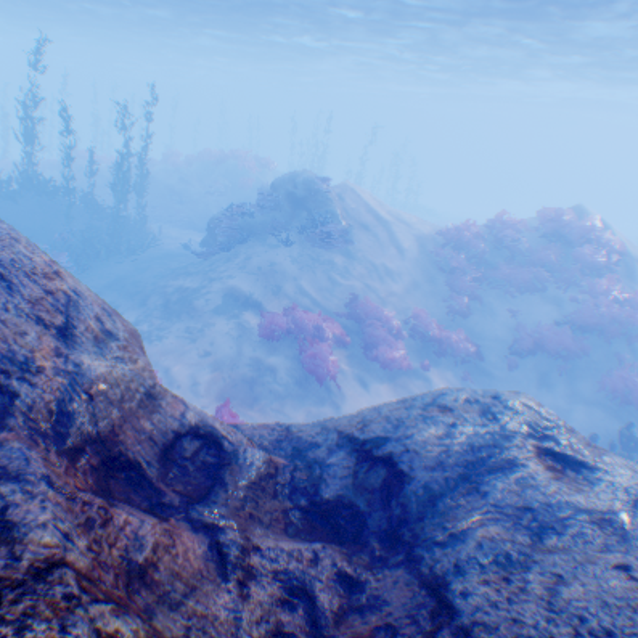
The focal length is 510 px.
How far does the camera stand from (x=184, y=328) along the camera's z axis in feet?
49.9

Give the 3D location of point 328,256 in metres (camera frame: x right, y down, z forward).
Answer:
(0.26, -2.29, 18.19)

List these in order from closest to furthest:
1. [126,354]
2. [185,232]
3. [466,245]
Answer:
[126,354]
[466,245]
[185,232]

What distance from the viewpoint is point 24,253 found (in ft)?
15.6

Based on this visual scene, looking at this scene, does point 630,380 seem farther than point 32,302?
Yes

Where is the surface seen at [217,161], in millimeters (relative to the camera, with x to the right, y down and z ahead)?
(-6601, -10201, 31689)

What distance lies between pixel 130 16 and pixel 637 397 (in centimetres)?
3686

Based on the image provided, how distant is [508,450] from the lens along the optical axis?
19.4 ft

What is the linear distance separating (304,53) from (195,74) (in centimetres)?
3895

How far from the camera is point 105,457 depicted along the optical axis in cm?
436

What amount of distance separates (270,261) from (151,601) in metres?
14.5

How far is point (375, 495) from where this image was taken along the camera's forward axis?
5503 mm

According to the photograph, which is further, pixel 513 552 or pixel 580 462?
pixel 580 462

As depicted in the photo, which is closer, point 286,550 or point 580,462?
point 286,550

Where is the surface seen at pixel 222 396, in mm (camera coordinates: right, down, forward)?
(-2461, 1860, 12870)

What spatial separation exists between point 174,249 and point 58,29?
34736mm

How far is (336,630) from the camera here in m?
4.30

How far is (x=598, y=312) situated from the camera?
17383mm

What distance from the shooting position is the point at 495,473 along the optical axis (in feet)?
18.7

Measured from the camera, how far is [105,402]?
173 inches

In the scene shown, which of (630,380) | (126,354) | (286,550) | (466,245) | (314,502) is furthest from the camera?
(466,245)

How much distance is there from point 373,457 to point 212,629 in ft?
7.95

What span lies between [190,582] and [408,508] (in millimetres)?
2416
